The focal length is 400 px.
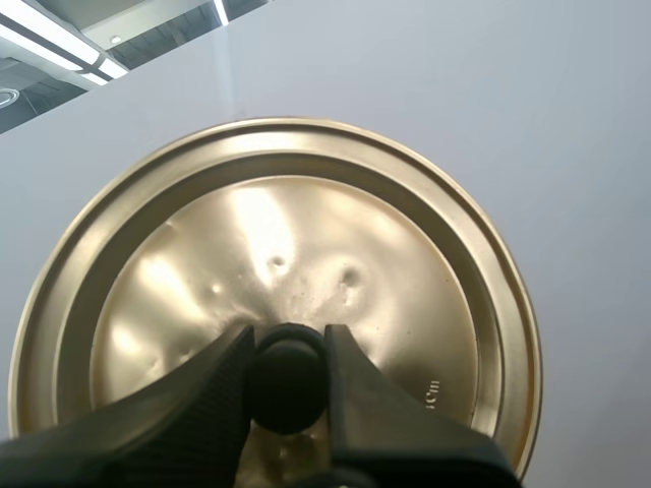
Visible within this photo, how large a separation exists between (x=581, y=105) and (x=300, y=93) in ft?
0.957

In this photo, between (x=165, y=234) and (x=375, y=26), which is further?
(x=375, y=26)

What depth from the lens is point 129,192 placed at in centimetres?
15.0

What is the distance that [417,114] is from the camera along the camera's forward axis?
0.406 meters

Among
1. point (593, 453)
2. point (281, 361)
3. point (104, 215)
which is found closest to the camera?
point (281, 361)

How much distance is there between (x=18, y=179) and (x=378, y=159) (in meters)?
0.401

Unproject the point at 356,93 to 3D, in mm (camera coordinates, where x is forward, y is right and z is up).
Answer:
(409, 25, 155)

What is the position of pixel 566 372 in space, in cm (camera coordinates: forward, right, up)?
(42.1, 25.1, -14.0)

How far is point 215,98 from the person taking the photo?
1.326 ft

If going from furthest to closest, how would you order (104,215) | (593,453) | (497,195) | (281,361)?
(593,453) > (497,195) > (104,215) > (281,361)

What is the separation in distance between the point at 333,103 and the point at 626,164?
1.002 feet

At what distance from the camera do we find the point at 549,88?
1.345ft

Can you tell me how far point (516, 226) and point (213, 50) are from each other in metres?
0.361

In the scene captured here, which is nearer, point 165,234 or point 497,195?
point 165,234

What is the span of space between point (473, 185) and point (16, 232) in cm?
45.0

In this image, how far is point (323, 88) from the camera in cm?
40.9

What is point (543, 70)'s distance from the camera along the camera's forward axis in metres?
0.413

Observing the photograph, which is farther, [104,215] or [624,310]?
[624,310]

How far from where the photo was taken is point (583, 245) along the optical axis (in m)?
0.396

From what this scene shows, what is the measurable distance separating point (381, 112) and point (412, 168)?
0.898 feet

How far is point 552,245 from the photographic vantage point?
393mm

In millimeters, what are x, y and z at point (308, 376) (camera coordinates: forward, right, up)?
(110, -7, -37)

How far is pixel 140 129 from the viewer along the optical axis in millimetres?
396
